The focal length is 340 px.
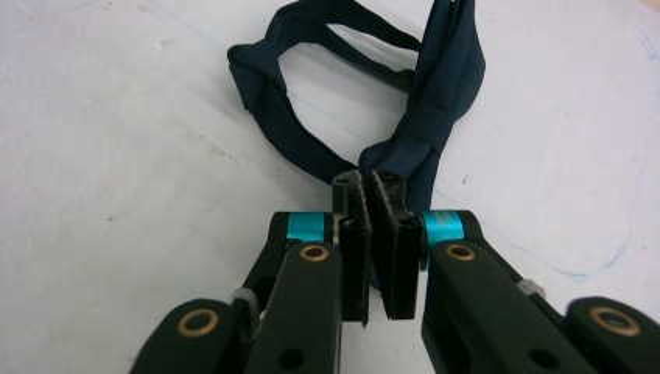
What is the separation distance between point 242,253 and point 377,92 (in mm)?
90

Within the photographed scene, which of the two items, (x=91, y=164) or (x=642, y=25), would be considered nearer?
(x=91, y=164)

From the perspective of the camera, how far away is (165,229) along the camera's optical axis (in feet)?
0.378

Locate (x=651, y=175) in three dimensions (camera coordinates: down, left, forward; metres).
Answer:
(-0.006, -0.159, 0.166)

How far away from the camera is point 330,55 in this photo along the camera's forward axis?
0.154 meters

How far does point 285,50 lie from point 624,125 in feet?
0.580

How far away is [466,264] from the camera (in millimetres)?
66

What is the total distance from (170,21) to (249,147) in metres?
0.069

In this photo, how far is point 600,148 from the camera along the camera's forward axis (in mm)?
166

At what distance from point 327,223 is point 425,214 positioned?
0.025 metres

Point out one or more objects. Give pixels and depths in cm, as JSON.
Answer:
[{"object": "dark blue strap", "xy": [312, 148], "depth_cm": 11.3}]

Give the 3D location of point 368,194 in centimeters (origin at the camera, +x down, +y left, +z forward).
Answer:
(0.2, -1.1, 9.9)

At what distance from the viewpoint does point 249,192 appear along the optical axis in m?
0.125

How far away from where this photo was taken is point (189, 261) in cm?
11.3

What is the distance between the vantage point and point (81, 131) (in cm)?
12.1

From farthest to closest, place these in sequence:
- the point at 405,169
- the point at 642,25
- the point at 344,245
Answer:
1. the point at 642,25
2. the point at 405,169
3. the point at 344,245

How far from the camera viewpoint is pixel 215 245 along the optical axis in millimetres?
116

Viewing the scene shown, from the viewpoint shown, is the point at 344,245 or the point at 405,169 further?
the point at 405,169
